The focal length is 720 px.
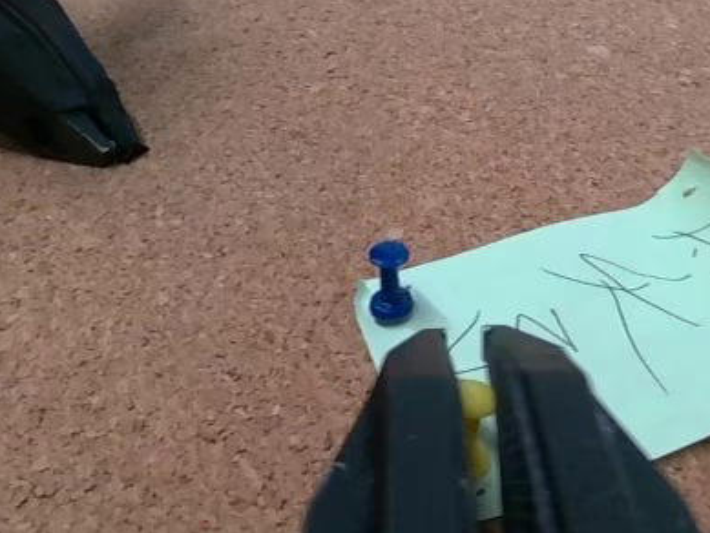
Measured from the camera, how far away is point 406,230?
0.471 feet

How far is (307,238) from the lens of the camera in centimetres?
14.5

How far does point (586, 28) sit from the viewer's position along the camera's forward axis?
198 millimetres

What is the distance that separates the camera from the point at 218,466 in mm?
108

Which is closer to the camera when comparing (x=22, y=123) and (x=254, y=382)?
(x=254, y=382)

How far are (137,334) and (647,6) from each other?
0.550 feet

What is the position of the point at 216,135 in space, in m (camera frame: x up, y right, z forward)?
(0.031, -0.033, 0.176)

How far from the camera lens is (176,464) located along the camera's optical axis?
0.359ft

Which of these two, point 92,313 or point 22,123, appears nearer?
point 92,313

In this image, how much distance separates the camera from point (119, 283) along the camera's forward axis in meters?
0.140

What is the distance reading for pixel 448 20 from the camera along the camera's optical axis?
0.210 metres

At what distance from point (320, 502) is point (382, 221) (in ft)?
0.274

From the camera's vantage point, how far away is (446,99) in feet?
0.585

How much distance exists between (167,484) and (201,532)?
0.39 inches

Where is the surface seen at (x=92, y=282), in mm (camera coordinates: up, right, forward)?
(-3, -50, 141)

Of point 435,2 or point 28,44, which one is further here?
point 435,2

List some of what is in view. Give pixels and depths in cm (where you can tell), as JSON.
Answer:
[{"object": "yellow pushpin", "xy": [471, 400]}, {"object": "blue pushpin", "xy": [387, 282], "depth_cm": 12.2}]

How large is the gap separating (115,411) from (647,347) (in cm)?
8.7
